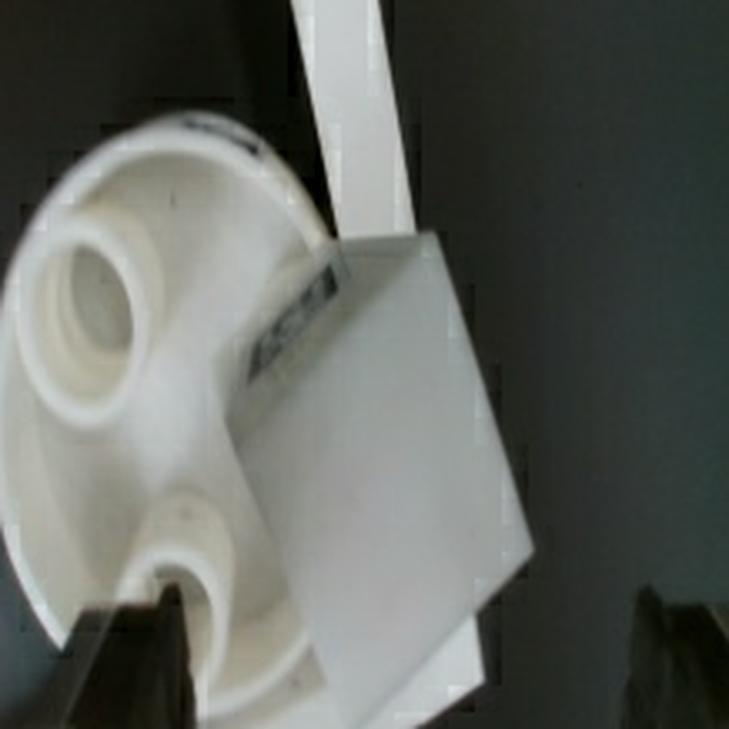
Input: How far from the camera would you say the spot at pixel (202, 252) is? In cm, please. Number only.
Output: 16.4
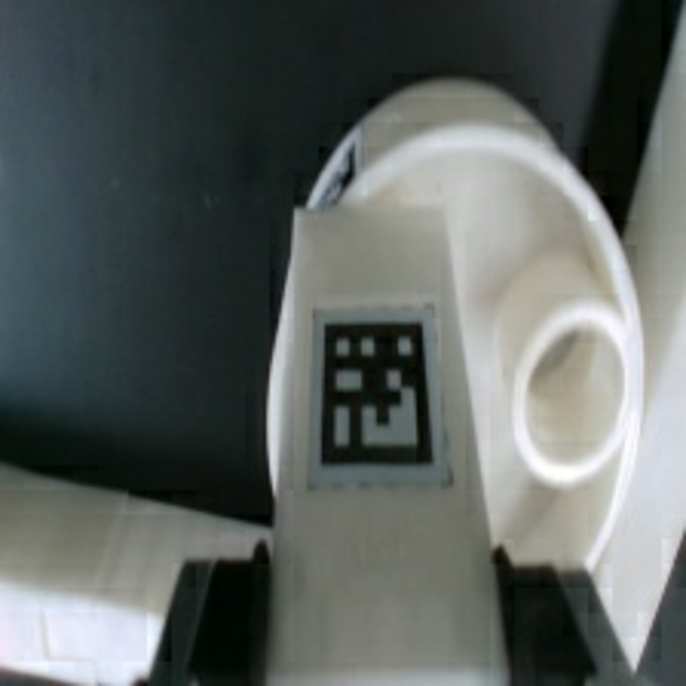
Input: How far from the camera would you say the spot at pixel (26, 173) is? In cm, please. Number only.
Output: 14.7
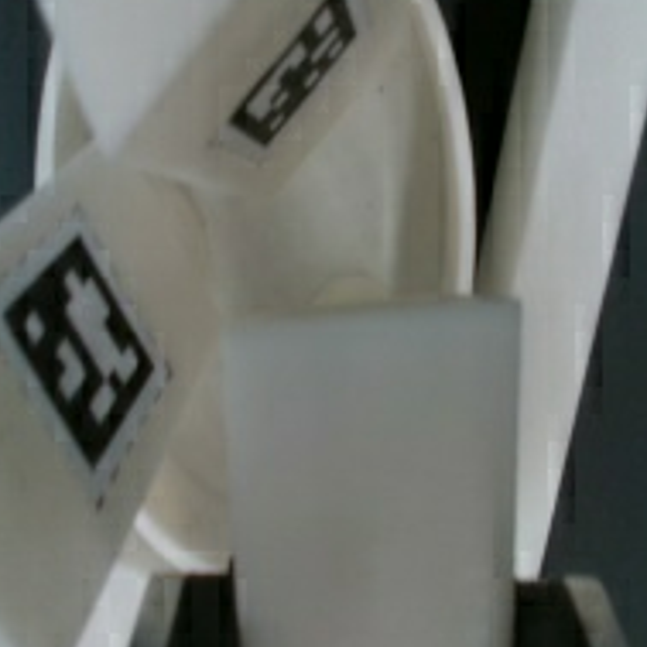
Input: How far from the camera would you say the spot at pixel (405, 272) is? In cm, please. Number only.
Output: 14.5
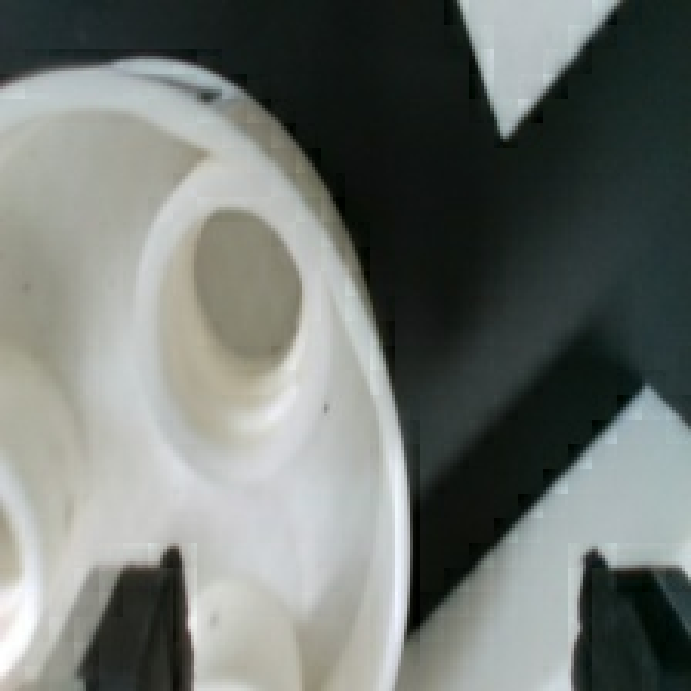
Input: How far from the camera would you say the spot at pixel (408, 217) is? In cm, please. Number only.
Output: 10.9
